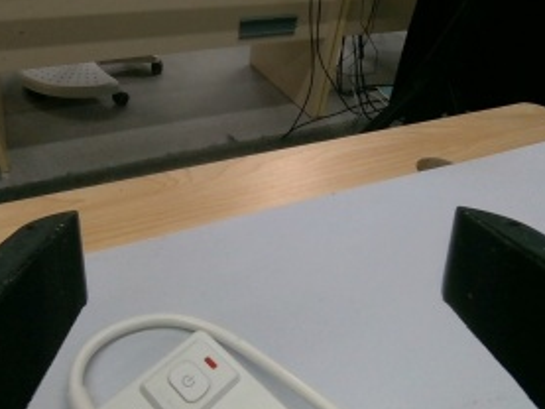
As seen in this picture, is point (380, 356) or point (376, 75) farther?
point (376, 75)

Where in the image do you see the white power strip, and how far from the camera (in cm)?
(195, 390), 18.8 cm

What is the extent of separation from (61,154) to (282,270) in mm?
1310

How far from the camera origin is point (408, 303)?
28.0 cm

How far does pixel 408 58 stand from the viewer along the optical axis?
1.469m

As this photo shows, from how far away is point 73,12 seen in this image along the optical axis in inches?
42.72

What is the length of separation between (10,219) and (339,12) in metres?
1.412

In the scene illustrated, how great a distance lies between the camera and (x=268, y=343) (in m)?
0.243

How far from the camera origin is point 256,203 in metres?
0.366

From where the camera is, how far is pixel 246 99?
182.1cm

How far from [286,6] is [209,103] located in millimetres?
524

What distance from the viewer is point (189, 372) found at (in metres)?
0.193

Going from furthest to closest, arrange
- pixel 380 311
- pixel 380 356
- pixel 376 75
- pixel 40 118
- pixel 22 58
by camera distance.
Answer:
pixel 376 75
pixel 40 118
pixel 22 58
pixel 380 311
pixel 380 356

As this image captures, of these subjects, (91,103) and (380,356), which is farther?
(91,103)

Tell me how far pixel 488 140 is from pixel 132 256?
0.414m

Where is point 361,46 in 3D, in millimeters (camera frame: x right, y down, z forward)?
(426, -777, 2159)

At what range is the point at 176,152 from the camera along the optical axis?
1455 millimetres

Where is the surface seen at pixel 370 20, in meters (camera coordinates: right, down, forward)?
(0.342, -0.650, 1.557)
